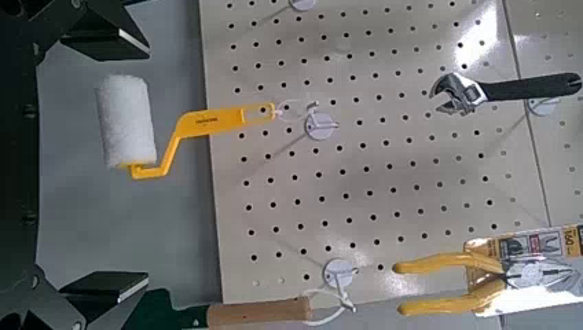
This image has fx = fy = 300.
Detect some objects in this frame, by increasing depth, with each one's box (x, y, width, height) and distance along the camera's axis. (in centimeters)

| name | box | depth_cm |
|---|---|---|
| wooden handled tool | [124, 289, 188, 41] | 25.1 |
| white paint roller | [96, 76, 61, 92] | 26.0 |
| yellow handled pliers | [393, 252, 187, 64] | 26.8 |
| white pegboard | [201, 0, 346, 302] | 35.9 |
| white pegboard hook | [304, 102, 36, 38] | 36.2 |
| white pegboard hook | [527, 98, 34, 19] | 37.3 |
| white pegboard | [509, 0, 74, 226] | 39.5 |

